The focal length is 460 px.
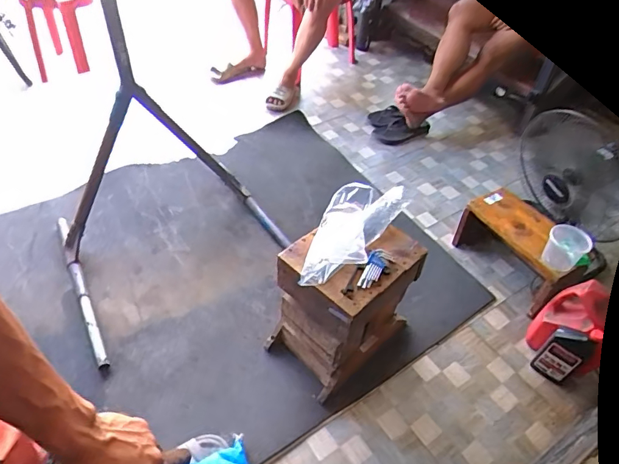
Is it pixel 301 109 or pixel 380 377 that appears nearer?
pixel 380 377

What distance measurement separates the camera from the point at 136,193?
1.904 meters

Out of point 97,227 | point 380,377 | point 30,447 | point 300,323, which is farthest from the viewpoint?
point 97,227

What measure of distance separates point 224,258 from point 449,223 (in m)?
0.894

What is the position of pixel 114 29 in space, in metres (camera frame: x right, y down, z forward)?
(-0.530, -0.551, 1.259)

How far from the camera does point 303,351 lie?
1.356m

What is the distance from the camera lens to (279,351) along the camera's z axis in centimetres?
143.0

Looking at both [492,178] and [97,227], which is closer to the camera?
[97,227]

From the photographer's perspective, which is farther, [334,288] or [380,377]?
[380,377]

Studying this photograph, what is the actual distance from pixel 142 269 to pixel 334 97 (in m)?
1.445

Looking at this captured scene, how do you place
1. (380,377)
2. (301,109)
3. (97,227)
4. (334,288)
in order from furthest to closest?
(301,109)
(97,227)
(380,377)
(334,288)

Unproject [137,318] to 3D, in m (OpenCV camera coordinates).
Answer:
(-0.557, 0.279, 1.498)

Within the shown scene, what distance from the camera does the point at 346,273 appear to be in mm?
1128

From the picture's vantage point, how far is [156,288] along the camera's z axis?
163.7cm

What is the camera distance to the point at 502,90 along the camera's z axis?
2345 millimetres

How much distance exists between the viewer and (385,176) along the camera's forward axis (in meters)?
2.141

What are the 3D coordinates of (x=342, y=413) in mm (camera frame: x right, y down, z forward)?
(94, 524, 1332)

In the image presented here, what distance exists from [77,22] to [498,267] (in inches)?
92.36

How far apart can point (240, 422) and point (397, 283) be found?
23.29 inches

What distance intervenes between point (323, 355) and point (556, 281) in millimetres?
788

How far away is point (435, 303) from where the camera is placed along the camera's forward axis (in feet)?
5.397

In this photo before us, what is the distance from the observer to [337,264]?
1094 mm

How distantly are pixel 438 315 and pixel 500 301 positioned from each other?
22.4cm
